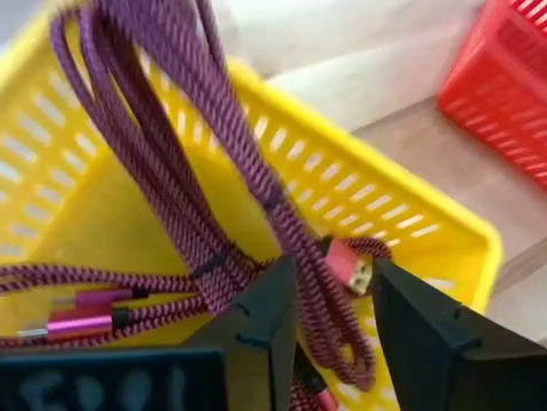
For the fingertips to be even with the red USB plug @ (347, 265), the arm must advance 2.3 cm.
